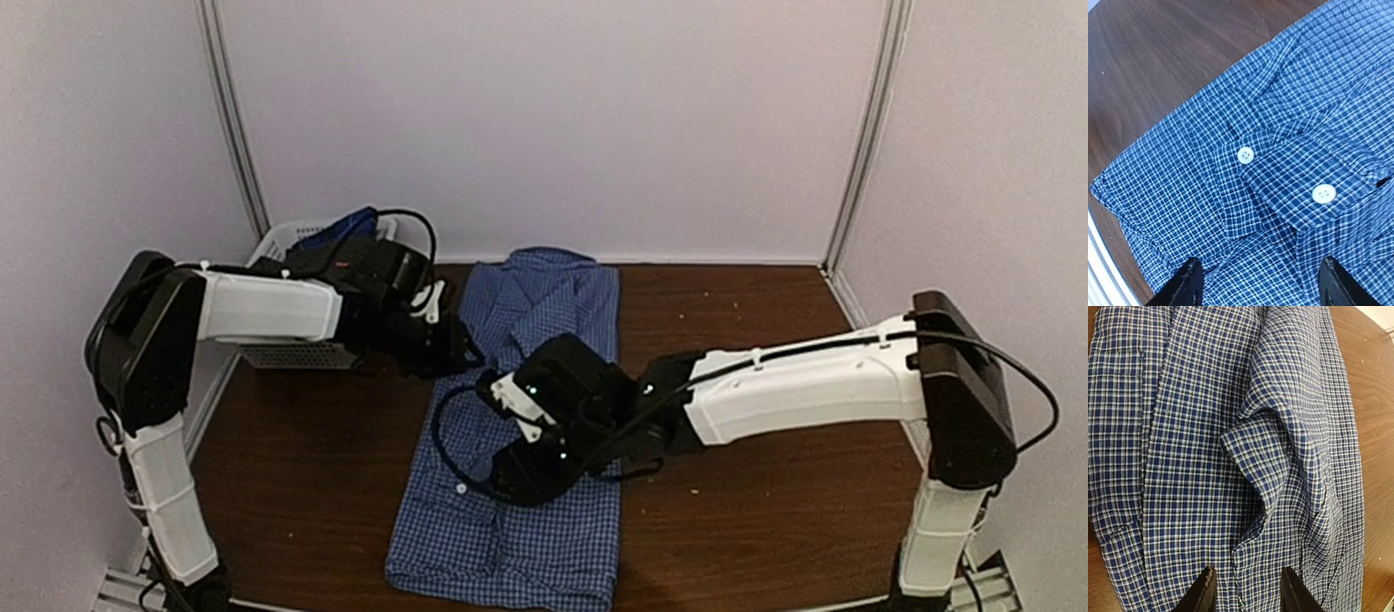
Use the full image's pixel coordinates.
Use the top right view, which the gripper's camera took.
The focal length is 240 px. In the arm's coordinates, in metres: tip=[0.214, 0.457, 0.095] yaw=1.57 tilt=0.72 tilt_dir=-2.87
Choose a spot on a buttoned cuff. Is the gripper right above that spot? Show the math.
Buttoned cuff: at (1310, 180)
Spot straight below the gripper: (1282, 247)
Gap right in the image ~ 0.021 m
Gap up in the image ~ 0.045 m
Image right, in the arm's axes = (cos(yaw), sin(yaw)) = (cos(1.57), sin(1.57)) = (0.001, 1.000)
Image up, in the arm's axes = (-sin(yaw), cos(yaw)) = (-1.000, 0.001)
Move = gap right * image right + gap up * image up = 0.021 * (0.001, 1.000) + 0.045 * (-1.000, 0.001) = (-0.045, 0.021) m
Target = tip + move = (0.214, 0.457) + (-0.045, 0.021) = (0.169, 0.478) m
Length of the move = sqrt((-0.045)**2 + 0.021**2) = 0.050 m
Lined up (within 0.02 m)? 0.050 >= 0.02, so no
